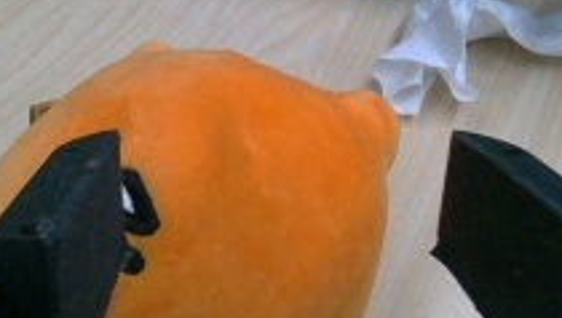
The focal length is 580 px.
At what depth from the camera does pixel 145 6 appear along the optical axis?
354 millimetres

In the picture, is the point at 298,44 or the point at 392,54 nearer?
the point at 392,54

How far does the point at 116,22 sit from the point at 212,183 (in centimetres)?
23.0

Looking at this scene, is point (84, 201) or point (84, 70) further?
point (84, 70)

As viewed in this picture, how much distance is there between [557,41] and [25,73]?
294 millimetres

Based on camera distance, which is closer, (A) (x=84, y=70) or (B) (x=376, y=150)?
(B) (x=376, y=150)

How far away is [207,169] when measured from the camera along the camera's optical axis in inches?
5.82

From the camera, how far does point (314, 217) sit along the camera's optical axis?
0.527ft

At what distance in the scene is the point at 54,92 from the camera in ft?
0.997

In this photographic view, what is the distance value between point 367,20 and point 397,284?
17.7 cm

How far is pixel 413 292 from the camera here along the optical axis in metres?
0.247

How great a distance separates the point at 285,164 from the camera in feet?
0.538

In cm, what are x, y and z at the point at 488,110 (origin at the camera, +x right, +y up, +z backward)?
(10.9, 2.6, -31.7)

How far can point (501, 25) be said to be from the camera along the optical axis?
1.052ft

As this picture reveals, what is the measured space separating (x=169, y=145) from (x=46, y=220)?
7.8 cm

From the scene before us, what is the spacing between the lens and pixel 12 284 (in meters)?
0.067

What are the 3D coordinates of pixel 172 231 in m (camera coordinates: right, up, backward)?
(-0.026, -0.017, -0.138)

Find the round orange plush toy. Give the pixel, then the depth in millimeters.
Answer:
(228, 255), 143 millimeters
